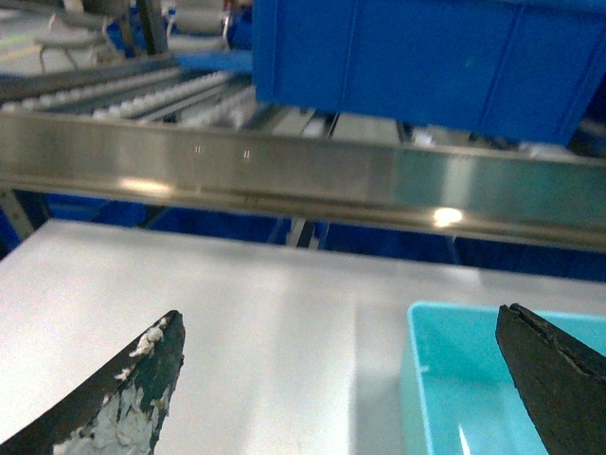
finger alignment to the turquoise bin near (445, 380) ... 12.4 cm to the right, 23.8 cm down
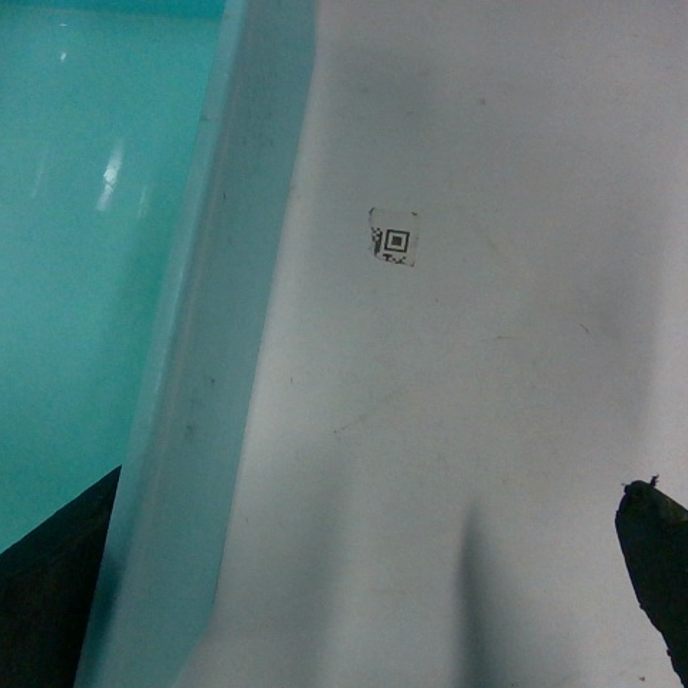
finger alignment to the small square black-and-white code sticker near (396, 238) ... 1.1 cm to the right, 0.9 cm up
